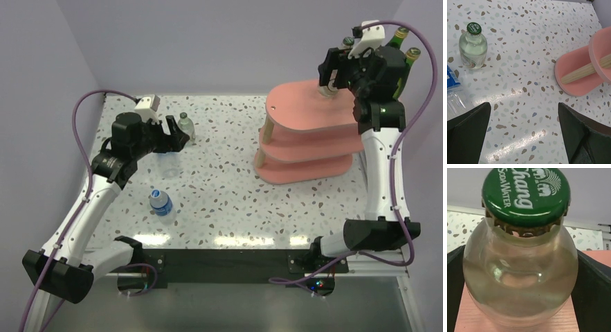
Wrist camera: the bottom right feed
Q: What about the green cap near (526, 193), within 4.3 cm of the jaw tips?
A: No
